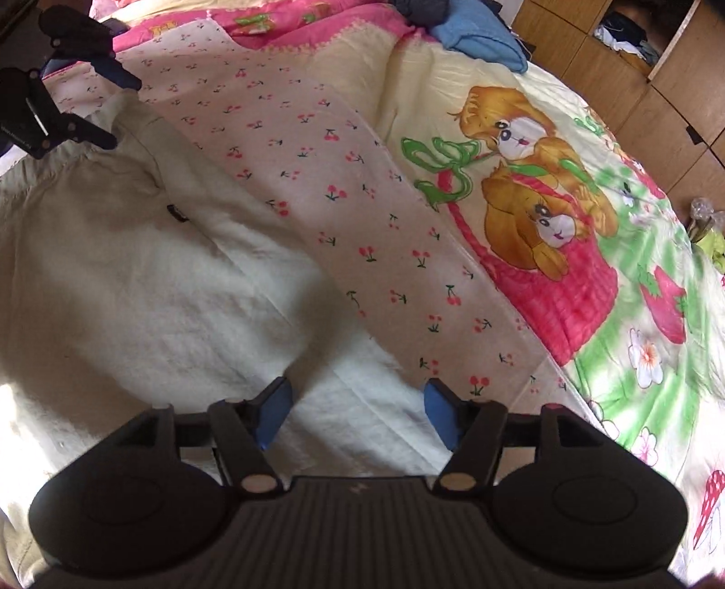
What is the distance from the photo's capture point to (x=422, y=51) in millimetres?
444

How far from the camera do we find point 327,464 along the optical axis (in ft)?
0.486

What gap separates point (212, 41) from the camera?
1.072 feet

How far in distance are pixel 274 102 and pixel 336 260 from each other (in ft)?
0.606

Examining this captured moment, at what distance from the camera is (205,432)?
7.9 cm

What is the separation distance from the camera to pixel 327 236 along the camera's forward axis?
20.0cm

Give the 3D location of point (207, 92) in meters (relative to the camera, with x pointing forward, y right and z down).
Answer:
(0.266, -0.149, -0.211)

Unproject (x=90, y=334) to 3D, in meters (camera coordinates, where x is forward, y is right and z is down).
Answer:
(0.144, -0.148, 0.017)

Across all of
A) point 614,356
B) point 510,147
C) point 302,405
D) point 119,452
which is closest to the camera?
point 119,452

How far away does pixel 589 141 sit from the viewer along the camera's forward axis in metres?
0.471

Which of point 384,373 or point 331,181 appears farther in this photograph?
point 331,181

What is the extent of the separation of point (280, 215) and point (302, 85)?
0.185m

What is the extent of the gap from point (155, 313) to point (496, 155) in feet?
1.145

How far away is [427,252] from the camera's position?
0.239m

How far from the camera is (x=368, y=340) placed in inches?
6.61

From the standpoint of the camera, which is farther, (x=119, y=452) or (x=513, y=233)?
(x=513, y=233)

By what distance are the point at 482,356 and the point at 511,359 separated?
0.95 inches

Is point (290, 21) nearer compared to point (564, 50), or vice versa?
point (290, 21)

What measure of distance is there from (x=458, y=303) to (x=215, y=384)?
16.2cm

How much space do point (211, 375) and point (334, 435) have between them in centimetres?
6.6

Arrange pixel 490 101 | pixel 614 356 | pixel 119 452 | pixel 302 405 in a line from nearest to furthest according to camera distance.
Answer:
1. pixel 119 452
2. pixel 302 405
3. pixel 614 356
4. pixel 490 101

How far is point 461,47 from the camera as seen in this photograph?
481mm

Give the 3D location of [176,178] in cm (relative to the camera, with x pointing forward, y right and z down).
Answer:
(20.1, -12.6, -8.7)
